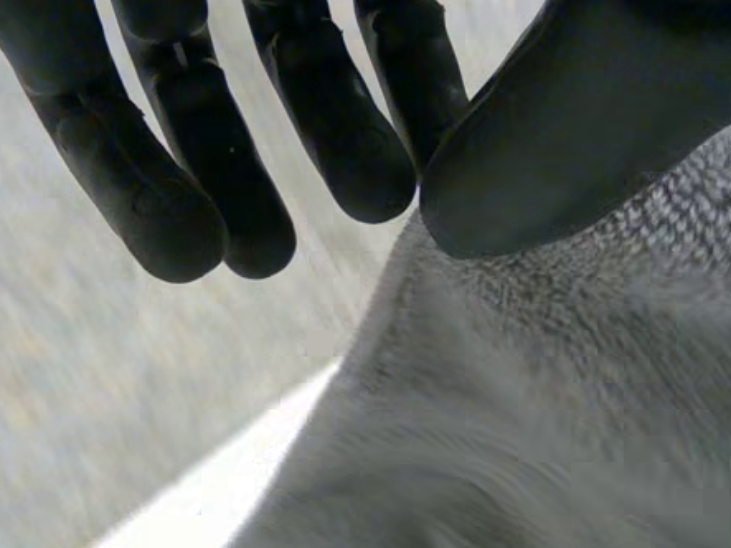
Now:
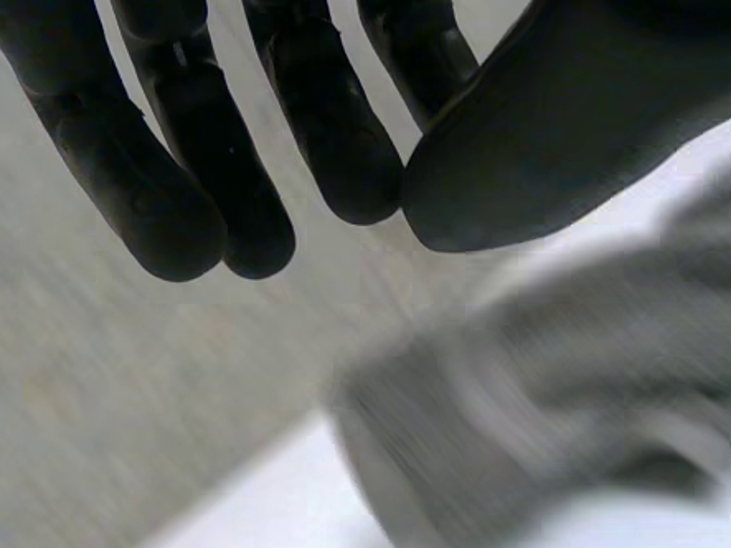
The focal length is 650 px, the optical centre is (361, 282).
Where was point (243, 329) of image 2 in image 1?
[204, 337]
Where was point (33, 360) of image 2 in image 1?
[6, 367]
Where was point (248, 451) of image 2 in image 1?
[206, 448]
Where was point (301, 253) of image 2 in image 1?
hidden
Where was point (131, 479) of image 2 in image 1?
[97, 474]
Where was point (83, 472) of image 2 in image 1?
[52, 469]
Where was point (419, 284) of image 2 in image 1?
[369, 296]
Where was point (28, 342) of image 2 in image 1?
[2, 350]
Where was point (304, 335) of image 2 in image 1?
[260, 343]
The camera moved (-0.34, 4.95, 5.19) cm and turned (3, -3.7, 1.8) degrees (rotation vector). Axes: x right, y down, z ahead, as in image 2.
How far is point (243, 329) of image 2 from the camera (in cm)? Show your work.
Match in image 1: (204, 337)
Lens distortion: small
With the camera's turn undone = (204, 337) rotated by (-3, 3.7, -1.8) degrees = (249, 375)
Disparity in y = 375 - 329 = 46 px
Pixels from centre = 375 - 282 = 93 px
Depth = (focal length · move down - pixels from centre · move ahead) / disparity = (650 · 4.95 - 93 · 5.19) / 46 = (3217.5 - 482.67) / 46 = 2734.83 / 46 = 59.5 cm
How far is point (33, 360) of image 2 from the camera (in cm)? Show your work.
Match in image 1: (6, 367)
Lens distortion: small
With the camera's turn undone = (6, 367) rotated by (-3, 3.7, -1.8) degrees = (59, 409)
Disparity in y = 409 - 360 = 49 px
Pixels from centre = 409 - 282 = 127 px
Depth = (focal length · move down - pixels from centre · move ahead) / disparity = (650 · 4.95 - 127 · 5.19) / 49 = (3217.5 - 659.13) / 49 = 2558.37 / 49 = 52.2 cm
